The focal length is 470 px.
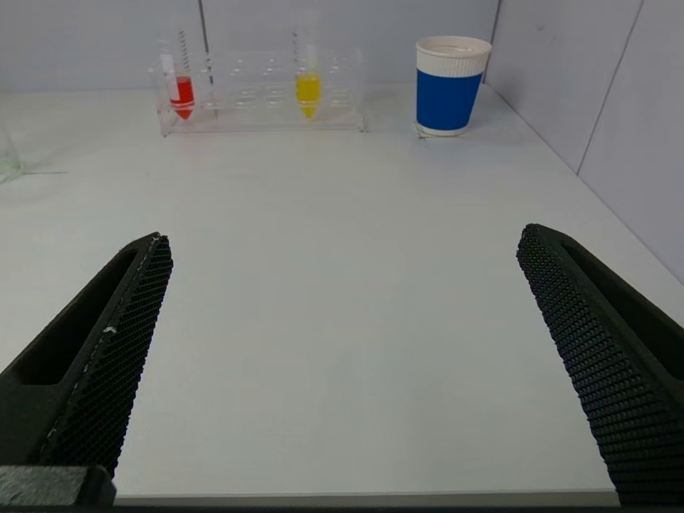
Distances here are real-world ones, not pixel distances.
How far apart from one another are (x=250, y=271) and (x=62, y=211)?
0.652 feet

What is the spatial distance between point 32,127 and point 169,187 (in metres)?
0.27

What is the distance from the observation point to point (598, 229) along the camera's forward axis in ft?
1.29

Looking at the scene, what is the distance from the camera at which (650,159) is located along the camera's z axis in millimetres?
374

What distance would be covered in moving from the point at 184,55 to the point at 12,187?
225 mm

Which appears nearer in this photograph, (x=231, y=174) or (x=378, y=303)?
(x=378, y=303)

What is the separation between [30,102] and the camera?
2.038 feet

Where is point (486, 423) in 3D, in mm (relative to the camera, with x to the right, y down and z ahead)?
(75, 87, 246)

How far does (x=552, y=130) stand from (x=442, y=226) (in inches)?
8.59

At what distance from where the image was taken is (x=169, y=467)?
21.9 centimetres

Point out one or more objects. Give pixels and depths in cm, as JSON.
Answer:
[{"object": "table", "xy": [313, 300], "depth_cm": 31.7}]

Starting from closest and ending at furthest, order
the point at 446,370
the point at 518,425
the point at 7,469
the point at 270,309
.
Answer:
the point at 7,469, the point at 518,425, the point at 446,370, the point at 270,309

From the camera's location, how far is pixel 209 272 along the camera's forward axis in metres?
0.34

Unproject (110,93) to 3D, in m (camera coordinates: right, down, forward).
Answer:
(-0.335, -0.235, 0.647)

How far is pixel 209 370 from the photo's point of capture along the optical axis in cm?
26.7

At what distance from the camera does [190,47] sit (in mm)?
638

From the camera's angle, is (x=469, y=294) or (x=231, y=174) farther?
(x=231, y=174)

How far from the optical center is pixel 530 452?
0.23m
